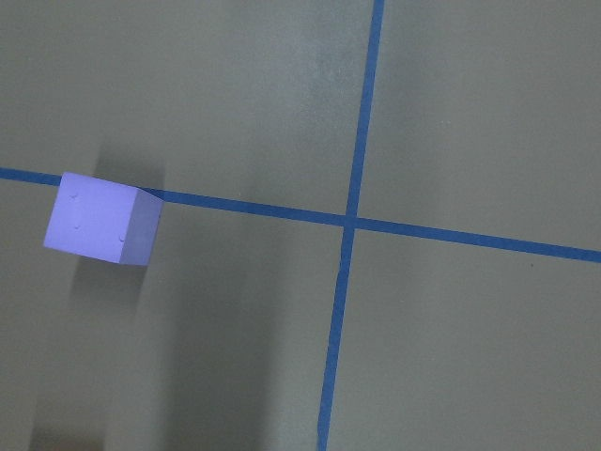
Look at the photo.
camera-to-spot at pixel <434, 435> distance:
0.368 m
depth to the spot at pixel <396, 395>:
0.372 m
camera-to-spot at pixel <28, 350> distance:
0.379 m
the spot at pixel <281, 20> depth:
0.416 m
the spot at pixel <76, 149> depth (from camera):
0.402 m
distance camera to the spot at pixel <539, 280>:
0.383 m
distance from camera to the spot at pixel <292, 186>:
0.396 m
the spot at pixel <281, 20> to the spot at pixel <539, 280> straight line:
0.338 m
